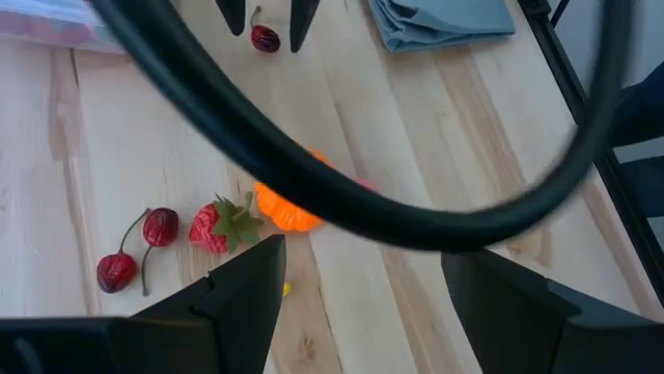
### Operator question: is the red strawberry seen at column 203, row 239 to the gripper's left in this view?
yes

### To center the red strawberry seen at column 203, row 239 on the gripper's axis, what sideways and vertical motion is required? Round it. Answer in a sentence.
The gripper should go 0.09 m left and 0.04 m down.

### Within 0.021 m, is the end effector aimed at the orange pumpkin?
no

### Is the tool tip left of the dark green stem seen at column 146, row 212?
no

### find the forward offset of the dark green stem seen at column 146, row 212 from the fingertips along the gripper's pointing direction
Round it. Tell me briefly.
0.11 m.

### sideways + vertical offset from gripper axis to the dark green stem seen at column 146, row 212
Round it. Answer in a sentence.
Go 0.14 m left and 0.03 m down.

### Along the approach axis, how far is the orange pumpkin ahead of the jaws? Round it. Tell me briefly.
0.08 m from the fingertips.

